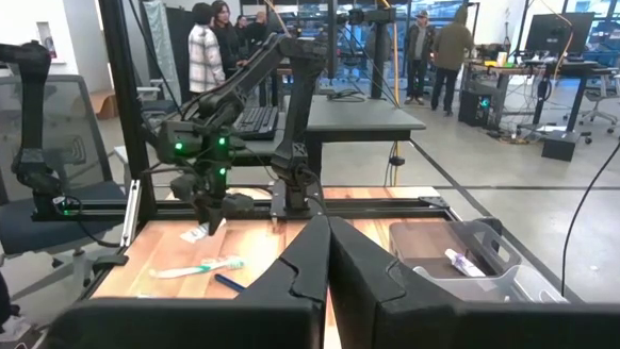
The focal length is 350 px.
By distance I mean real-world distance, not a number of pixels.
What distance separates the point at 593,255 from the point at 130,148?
2658 millimetres

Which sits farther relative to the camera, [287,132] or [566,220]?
[566,220]

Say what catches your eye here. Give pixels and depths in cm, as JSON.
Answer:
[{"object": "tube", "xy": [197, 232], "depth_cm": 77.4}, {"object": "table", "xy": [360, 114], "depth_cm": 128.0}]

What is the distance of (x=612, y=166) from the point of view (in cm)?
354.6

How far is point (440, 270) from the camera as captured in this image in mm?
661

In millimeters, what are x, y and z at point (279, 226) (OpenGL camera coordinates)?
(-72, -121, -808)

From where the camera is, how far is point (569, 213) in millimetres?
2671

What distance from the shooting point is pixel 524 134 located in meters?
4.291

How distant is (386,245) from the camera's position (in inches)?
29.21

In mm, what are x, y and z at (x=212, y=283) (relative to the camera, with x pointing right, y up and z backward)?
(-176, -197, -617)

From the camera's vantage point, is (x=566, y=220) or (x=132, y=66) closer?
(x=132, y=66)

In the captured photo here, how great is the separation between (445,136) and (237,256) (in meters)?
4.299

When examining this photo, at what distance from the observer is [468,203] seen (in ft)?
9.139

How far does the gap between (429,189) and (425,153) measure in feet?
9.962

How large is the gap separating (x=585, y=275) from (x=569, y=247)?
0.283 metres

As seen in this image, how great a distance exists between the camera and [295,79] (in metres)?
0.752

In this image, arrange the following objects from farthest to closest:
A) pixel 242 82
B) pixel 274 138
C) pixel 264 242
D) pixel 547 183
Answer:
pixel 547 183, pixel 274 138, pixel 264 242, pixel 242 82

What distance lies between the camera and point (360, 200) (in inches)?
35.65
